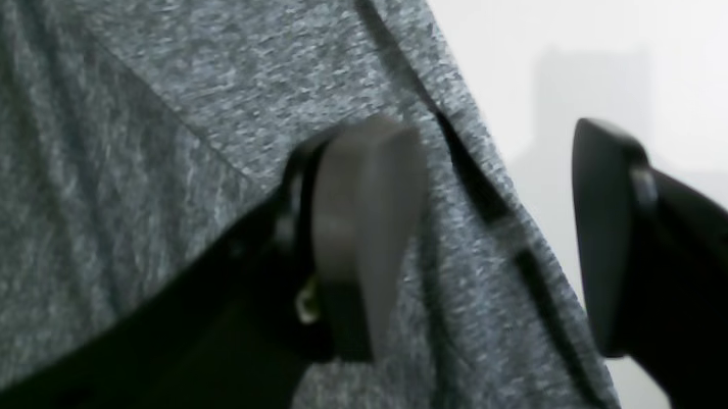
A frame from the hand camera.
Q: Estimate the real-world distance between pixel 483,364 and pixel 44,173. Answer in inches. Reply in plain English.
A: Close to 6.8 inches.
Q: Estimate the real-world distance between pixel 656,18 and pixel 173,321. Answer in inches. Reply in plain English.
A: Close to 7.8 inches.
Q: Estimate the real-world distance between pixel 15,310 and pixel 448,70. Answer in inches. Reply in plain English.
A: Close to 7.1 inches.
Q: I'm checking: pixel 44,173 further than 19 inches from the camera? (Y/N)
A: N.
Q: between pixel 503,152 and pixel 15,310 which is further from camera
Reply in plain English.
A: The farther one is pixel 15,310.
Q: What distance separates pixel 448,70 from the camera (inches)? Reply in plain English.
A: Pixel 448,70 sits about 8.0 inches away.
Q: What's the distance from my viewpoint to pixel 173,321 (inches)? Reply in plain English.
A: Maybe 2.9 inches.
